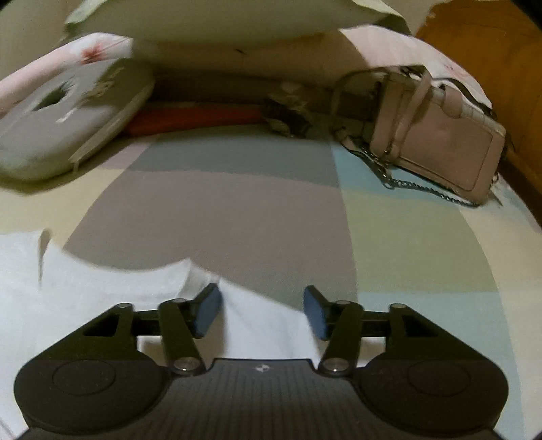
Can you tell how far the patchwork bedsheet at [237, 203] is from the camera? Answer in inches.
8.5 inches
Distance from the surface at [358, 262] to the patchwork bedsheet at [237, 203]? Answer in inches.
4.4 inches
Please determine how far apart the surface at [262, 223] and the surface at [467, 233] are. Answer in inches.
9.3 inches
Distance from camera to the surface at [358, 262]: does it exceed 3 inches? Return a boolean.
true
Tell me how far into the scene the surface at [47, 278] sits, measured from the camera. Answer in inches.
5.4 inches
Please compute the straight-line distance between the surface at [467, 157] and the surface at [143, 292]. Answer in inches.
15.3 inches
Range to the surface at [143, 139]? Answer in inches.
11.9 inches
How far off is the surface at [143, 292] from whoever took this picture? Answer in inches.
5.6 inches
